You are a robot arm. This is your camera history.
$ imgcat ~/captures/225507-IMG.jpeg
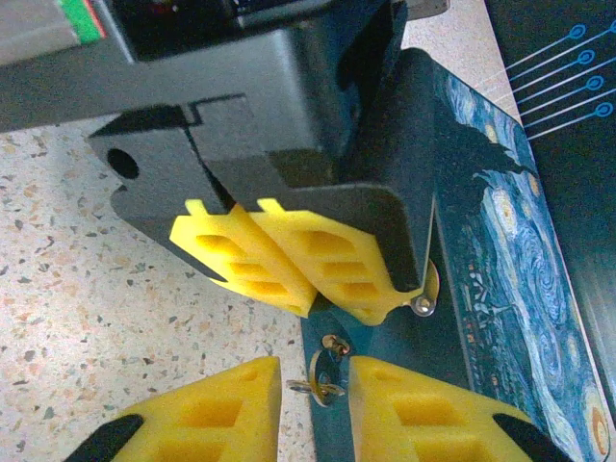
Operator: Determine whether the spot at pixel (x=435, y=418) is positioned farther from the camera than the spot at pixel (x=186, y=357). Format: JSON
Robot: {"value": false}
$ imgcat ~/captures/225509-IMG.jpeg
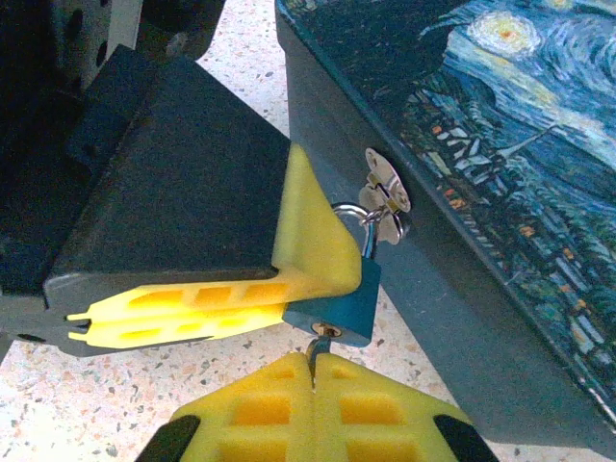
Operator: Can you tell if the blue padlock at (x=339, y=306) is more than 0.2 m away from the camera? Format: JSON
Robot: {"value": false}
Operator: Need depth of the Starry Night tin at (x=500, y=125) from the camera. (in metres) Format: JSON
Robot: {"value_m": 0.105}
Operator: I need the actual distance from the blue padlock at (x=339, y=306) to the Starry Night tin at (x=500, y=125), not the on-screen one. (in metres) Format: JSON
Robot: {"value_m": 0.068}
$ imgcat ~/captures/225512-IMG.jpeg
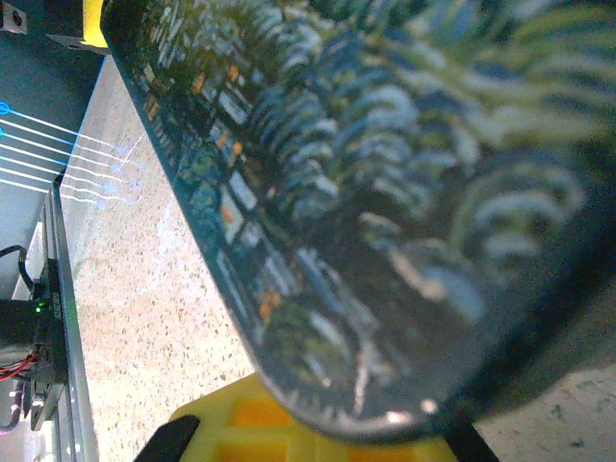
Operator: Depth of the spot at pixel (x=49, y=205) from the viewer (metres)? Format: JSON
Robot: {"value_m": 0.582}
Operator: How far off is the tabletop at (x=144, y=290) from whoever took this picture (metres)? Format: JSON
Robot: {"value_m": 0.244}
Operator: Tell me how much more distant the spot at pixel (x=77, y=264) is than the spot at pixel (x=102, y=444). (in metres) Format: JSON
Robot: {"value_m": 0.144}
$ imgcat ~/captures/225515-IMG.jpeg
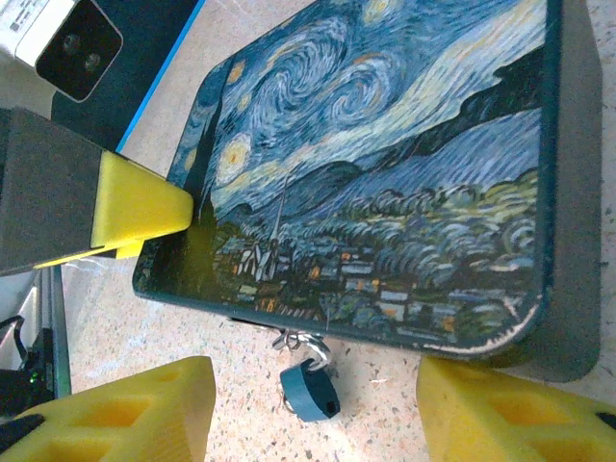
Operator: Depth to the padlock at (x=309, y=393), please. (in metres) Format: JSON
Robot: {"value_m": 0.151}
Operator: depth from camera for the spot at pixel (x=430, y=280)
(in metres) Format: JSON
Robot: {"value_m": 0.076}
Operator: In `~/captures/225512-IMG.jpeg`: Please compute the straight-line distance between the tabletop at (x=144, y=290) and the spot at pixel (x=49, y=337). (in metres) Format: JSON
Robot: {"value_m": 0.199}
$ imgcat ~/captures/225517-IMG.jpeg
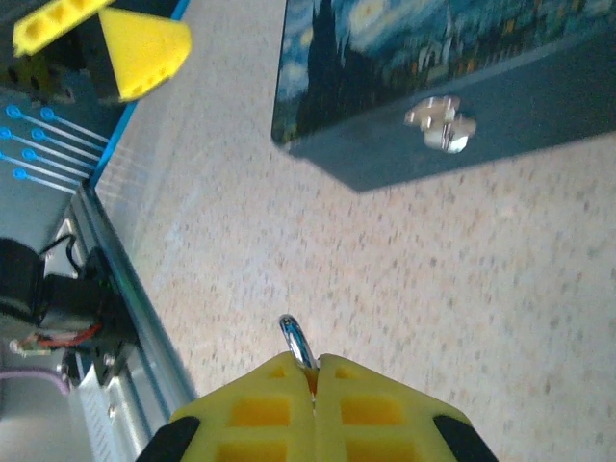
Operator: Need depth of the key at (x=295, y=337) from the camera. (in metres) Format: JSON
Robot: {"value_m": 0.088}
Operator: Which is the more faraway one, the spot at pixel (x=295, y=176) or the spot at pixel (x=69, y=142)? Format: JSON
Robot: {"value": "spot at pixel (x=69, y=142)"}
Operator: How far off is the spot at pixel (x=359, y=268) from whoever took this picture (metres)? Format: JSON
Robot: {"value_m": 0.236}
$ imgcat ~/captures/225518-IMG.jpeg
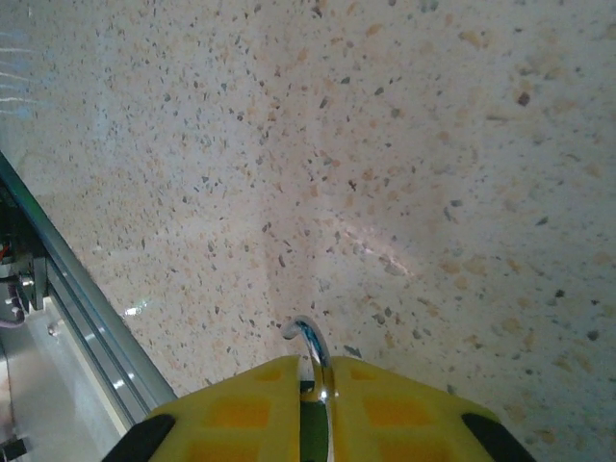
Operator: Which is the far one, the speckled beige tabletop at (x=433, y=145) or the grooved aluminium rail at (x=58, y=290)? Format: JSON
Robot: {"value": "grooved aluminium rail"}
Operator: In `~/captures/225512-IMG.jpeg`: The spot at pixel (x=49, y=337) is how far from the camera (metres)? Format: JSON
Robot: {"value_m": 0.363}
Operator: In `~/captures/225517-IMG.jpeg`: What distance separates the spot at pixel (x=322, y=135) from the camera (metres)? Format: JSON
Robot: {"value_m": 0.183}
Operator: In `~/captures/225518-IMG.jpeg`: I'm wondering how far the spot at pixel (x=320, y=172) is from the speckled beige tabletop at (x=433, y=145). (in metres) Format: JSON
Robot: {"value_m": 0.032}
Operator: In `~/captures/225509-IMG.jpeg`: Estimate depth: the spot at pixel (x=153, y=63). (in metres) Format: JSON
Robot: {"value_m": 0.084}
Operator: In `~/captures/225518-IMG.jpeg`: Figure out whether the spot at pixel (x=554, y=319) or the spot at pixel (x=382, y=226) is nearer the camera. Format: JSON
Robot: {"value": "spot at pixel (x=554, y=319)"}
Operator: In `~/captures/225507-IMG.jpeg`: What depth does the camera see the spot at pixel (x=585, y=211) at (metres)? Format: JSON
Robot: {"value_m": 0.482}
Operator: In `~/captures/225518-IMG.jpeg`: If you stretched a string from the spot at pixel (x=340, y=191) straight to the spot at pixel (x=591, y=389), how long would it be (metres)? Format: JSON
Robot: {"value_m": 0.065}
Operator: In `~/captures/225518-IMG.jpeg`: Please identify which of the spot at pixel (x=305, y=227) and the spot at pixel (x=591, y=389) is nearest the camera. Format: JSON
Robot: {"value": "spot at pixel (x=591, y=389)"}
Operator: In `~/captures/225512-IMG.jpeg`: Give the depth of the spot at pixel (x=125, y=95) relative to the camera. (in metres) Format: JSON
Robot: {"value_m": 0.390}
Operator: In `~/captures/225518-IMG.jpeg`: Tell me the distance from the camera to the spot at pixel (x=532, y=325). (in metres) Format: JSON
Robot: {"value_m": 0.071}
